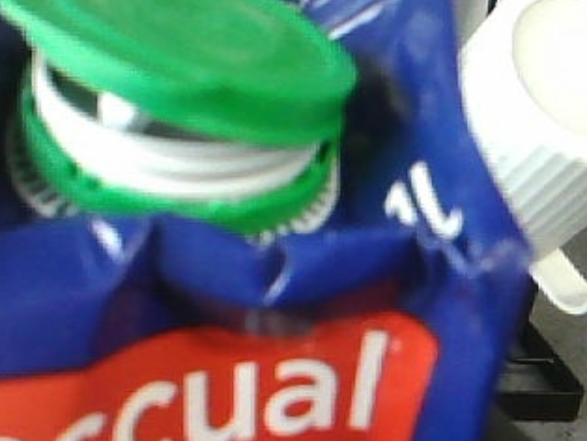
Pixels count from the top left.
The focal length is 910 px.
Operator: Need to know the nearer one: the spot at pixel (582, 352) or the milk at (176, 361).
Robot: The milk at (176, 361) is closer to the camera.
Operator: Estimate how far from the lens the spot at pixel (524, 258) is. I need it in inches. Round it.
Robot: I'd estimate 3 inches.
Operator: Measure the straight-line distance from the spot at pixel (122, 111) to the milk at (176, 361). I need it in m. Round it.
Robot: They're about 0.02 meters apart.
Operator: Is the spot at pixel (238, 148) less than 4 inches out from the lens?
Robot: yes
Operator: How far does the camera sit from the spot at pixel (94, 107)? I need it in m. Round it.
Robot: About 0.07 meters.
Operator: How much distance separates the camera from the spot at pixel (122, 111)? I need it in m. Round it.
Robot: Around 0.07 meters.
